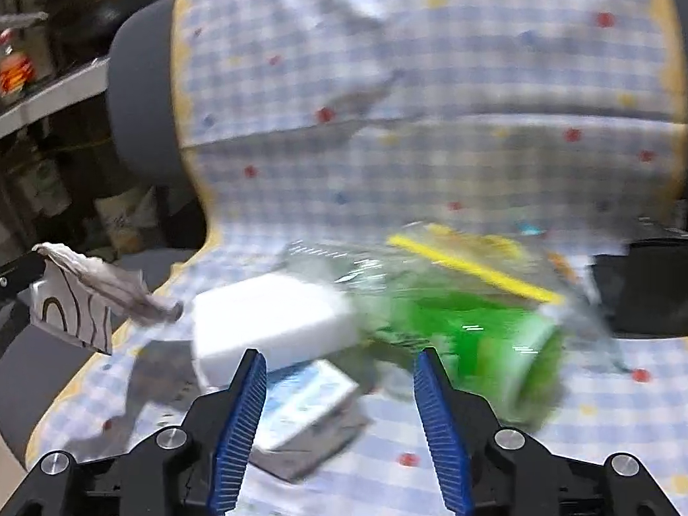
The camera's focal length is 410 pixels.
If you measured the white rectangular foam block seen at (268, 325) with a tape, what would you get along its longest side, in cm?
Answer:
I make the white rectangular foam block seen at (268, 325) about 10.0 centimetres.
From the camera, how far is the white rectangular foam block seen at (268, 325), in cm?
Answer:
That's 23.5 centimetres.
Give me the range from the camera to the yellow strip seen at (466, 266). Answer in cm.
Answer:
23.0 centimetres or so.
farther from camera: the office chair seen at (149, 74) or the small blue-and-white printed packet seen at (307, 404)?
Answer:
The office chair is further away.
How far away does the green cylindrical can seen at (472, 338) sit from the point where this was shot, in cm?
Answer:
Its depth is about 22.5 centimetres.
